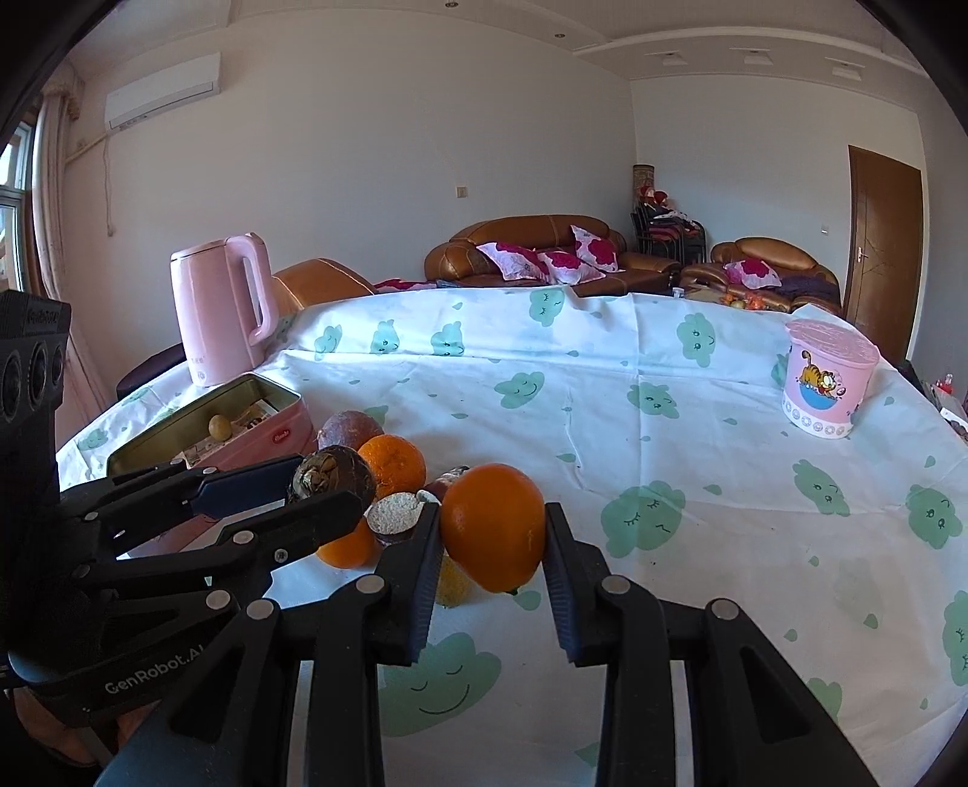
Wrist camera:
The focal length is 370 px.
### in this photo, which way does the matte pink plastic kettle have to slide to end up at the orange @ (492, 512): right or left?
right

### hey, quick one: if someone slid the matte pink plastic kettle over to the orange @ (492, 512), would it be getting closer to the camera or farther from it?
closer

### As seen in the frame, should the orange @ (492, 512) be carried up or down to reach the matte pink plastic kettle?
up

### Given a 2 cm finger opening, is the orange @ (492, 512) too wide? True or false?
true

